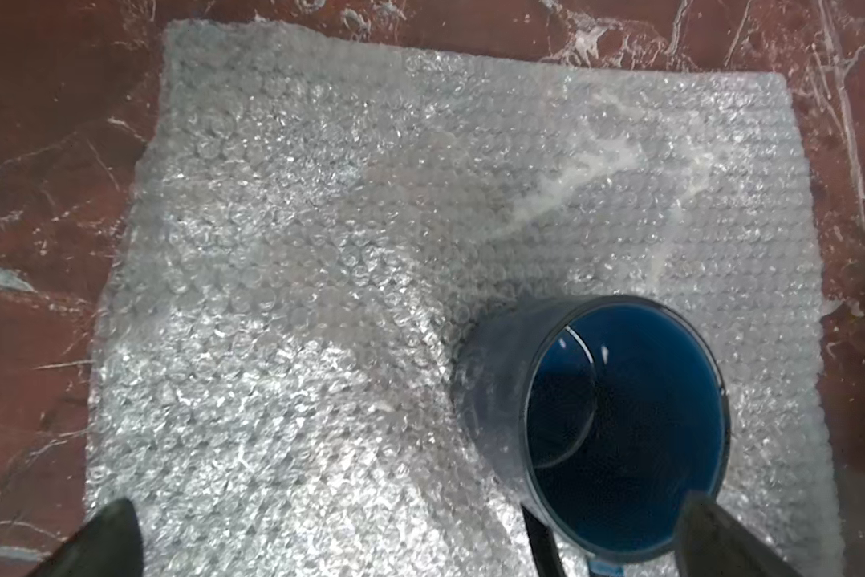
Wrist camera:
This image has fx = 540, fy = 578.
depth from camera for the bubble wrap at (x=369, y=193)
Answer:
27.4 cm
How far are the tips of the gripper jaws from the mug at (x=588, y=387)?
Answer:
21.3 cm
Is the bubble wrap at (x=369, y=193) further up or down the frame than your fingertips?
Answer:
up
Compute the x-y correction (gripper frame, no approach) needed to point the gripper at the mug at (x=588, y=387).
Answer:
right by 9.5 cm / down by 11.6 cm
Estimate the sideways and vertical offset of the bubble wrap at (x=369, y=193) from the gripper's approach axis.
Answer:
left by 1.9 cm / down by 2.7 cm
